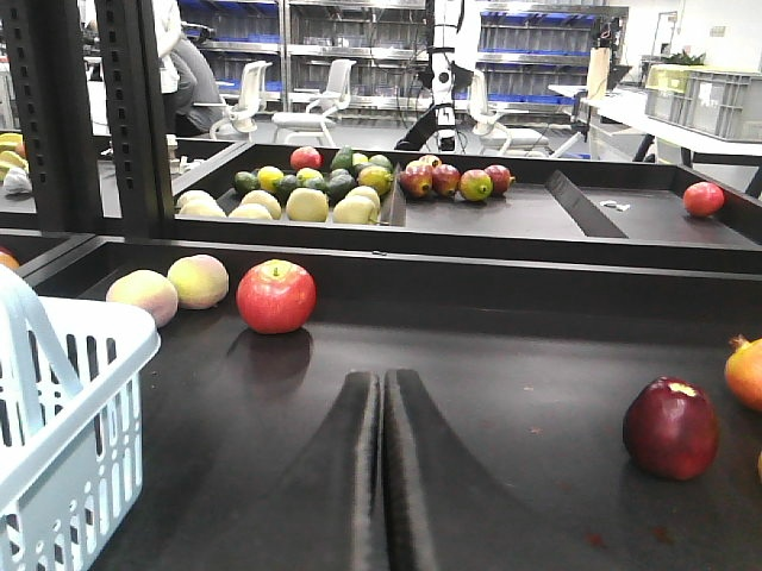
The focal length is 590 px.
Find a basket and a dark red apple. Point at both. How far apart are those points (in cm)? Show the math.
Basket: pixel (54, 357), depth ≈ 33.0 cm
Dark red apple: pixel (501, 177), depth ≈ 143.1 cm
Gap across the image ≈ 55.3 cm
Depth gap = 143.1 − 33.0 = 110.1 cm
Straight-line distance = √(gap across the image² + depth gap²) = √(55.3² + 110.1²) = 123.2 cm
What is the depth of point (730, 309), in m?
0.825
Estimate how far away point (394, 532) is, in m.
0.097
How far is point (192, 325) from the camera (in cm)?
76.8
